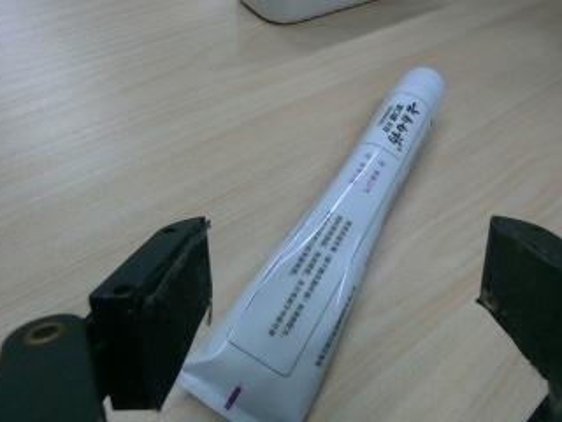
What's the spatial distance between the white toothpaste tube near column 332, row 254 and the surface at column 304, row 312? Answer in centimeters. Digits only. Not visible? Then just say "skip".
2.5

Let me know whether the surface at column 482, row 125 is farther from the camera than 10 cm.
yes

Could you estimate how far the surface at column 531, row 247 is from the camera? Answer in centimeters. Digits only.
7.6

